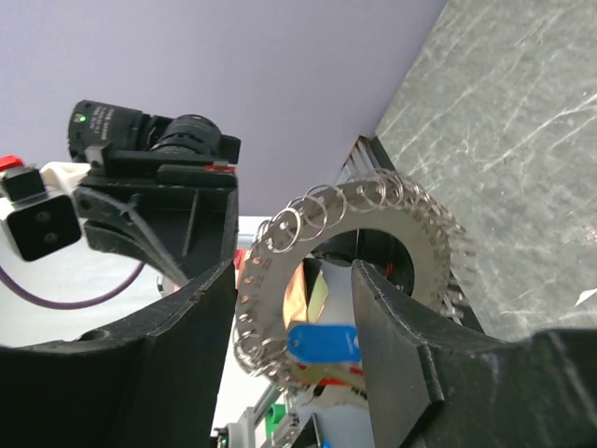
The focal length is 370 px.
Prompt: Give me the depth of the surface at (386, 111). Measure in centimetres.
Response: 73.5 cm or so.

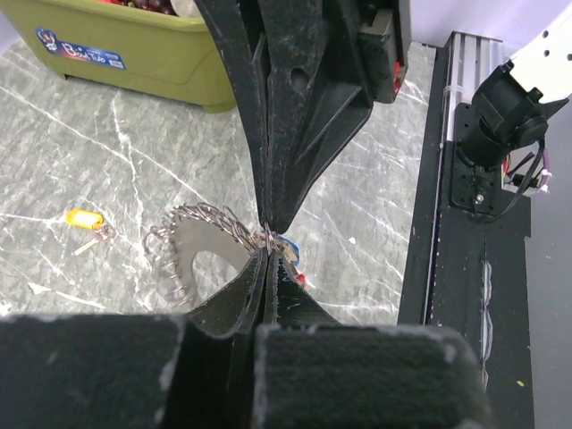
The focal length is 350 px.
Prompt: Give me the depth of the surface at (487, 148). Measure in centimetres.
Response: 47.3 cm or so.

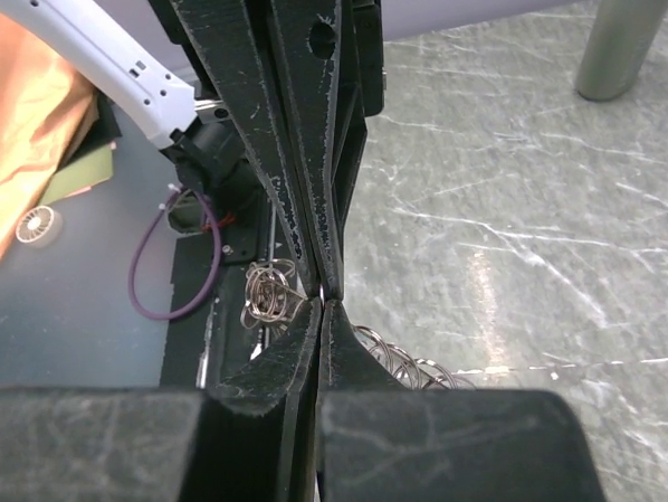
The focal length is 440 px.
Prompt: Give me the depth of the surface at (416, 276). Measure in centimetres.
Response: 48.2 cm or so.

